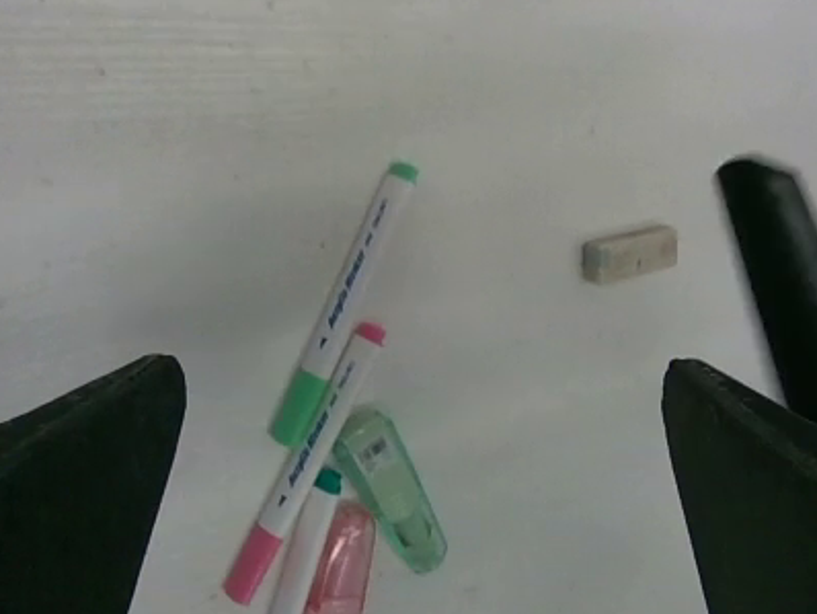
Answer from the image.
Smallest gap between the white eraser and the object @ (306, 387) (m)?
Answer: 0.100 m
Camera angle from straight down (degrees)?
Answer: 32 deg
